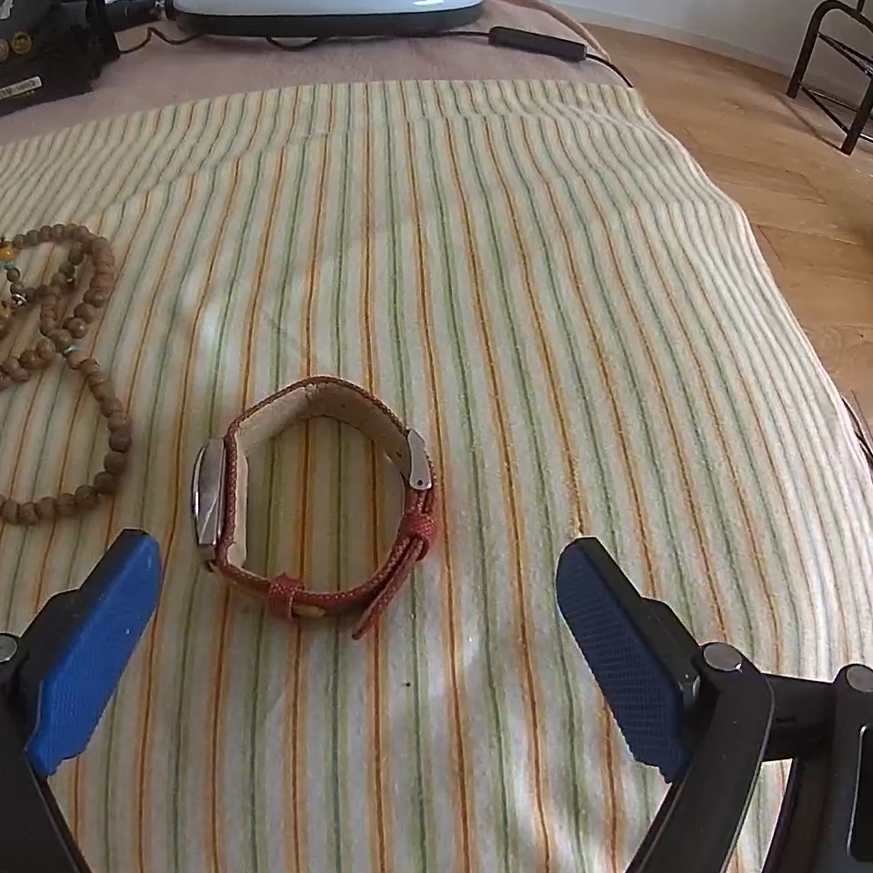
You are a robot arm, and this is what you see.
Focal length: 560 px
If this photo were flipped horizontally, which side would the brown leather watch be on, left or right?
right

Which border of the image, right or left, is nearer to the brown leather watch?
left

